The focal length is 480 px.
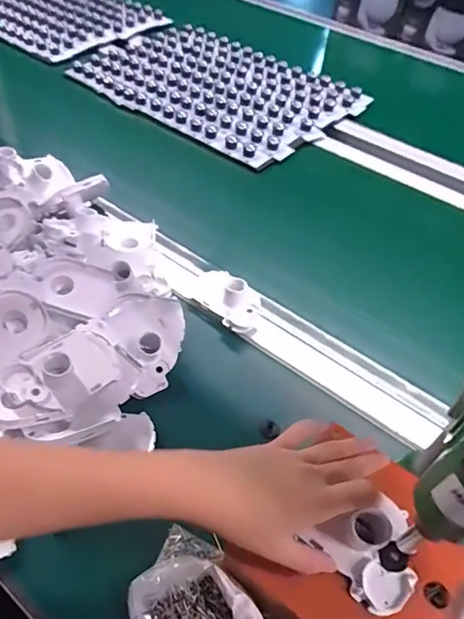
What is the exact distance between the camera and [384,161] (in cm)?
90.3

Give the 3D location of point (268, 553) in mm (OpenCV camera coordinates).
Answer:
(24, 159, 290)

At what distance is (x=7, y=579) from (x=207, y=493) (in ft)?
0.669

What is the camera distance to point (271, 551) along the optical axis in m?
0.291

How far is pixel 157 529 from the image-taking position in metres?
0.384

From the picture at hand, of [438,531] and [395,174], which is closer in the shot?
[438,531]

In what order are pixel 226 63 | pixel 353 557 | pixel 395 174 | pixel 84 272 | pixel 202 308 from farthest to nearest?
pixel 226 63 → pixel 395 174 → pixel 202 308 → pixel 84 272 → pixel 353 557

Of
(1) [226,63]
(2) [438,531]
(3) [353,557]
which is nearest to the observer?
(2) [438,531]

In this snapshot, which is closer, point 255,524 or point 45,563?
point 255,524

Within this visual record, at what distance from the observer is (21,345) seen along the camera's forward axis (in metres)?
0.448

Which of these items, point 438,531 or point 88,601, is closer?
point 438,531

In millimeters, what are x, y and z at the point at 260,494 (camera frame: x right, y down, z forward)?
(18, 120, 292)

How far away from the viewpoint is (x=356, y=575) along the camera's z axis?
30.9 centimetres

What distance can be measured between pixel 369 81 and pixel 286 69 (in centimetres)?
37.6

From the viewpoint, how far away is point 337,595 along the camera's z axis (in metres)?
0.306

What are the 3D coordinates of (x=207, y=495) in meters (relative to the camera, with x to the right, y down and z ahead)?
(-0.016, 0.119, 0.286)

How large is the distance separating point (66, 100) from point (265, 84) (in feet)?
1.214

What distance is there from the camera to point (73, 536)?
372 millimetres

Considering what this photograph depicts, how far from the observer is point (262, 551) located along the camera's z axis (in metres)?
0.290

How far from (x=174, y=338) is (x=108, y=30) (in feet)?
2.836

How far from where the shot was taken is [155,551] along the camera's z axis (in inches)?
14.84

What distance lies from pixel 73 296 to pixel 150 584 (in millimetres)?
306

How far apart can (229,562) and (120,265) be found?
34.1 cm
